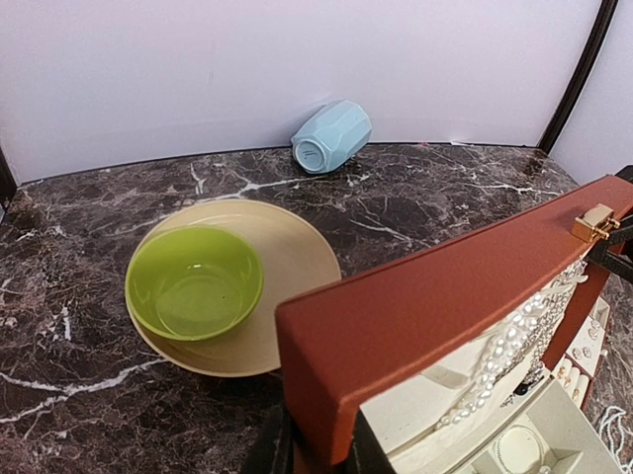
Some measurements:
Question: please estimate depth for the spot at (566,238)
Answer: About 9.2 cm.

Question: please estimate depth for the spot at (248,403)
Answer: About 24.5 cm.

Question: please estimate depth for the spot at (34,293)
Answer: About 27.0 cm.

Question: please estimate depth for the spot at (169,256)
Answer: About 28.7 cm.

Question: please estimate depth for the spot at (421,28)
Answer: About 44.5 cm.

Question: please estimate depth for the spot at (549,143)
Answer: About 73.5 cm.

